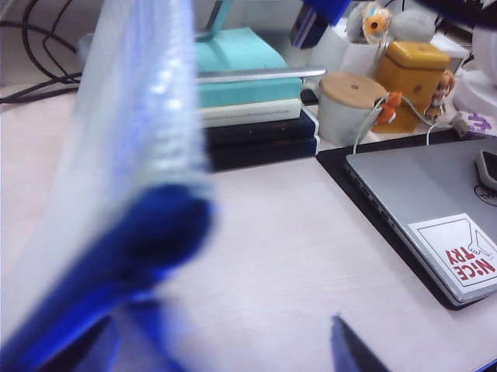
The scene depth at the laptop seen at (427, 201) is 44.2 centimeters.
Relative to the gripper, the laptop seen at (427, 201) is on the right.
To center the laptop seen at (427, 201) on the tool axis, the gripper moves 22.1 centimeters to the right and 15.1 centimeters down.
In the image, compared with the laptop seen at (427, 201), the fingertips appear lower.
